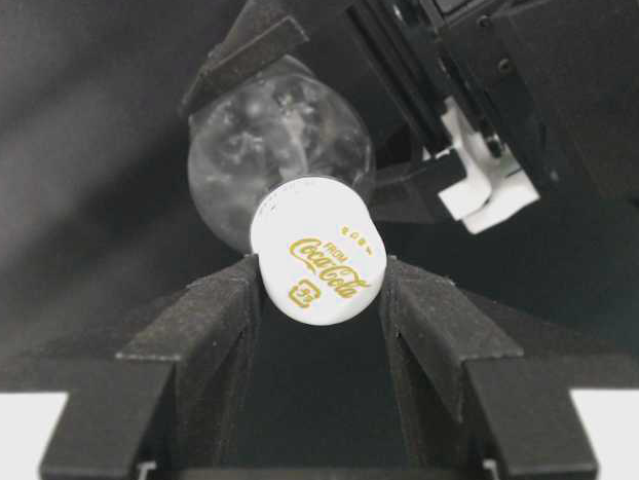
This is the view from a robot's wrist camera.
As for pixel (139, 95) and the white bottle cap at pixel (320, 262), the farther away is pixel (139, 95).
Comparing pixel (480, 256) and pixel (335, 292), the more distant object is pixel (480, 256).
Pixel (537, 44) appears at a camera distance of 6.9 inches.
Depth comparison of pixel (484, 202) and pixel (246, 214): the farther is pixel (484, 202).
